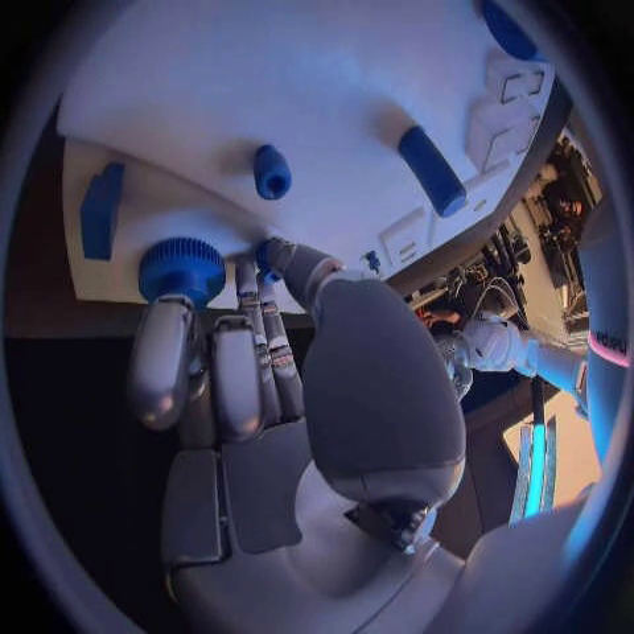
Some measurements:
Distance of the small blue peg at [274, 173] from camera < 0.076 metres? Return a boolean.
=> true
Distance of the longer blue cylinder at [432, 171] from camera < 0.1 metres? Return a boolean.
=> true
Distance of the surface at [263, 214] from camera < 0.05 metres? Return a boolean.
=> false
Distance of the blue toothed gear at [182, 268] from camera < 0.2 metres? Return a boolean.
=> true
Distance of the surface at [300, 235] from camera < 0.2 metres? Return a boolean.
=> true
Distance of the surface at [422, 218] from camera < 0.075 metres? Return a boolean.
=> false
